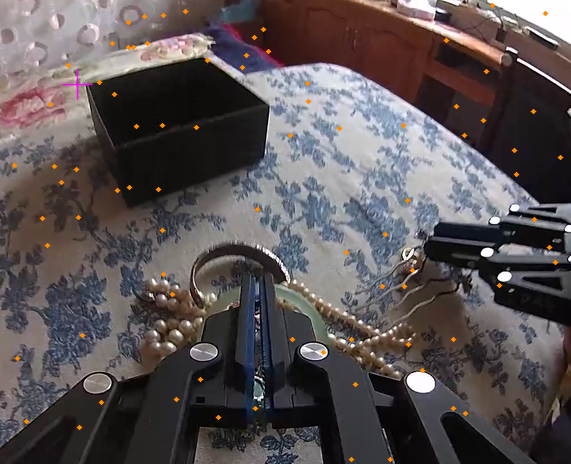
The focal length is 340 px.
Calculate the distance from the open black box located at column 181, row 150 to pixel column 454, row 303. About 8.9in
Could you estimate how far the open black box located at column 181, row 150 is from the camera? About 9.2in
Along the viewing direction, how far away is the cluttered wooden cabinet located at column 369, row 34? About 50.1in
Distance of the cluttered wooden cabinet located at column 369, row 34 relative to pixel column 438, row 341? About 56.6in
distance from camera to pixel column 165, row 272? About 8.3in
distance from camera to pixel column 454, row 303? About 8.7in
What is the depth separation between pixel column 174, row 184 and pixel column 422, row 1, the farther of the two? About 35.9in
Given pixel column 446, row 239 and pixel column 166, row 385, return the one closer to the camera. Pixel column 166, row 385
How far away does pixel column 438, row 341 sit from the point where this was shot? About 7.9in
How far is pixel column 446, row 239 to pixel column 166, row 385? About 8.2in
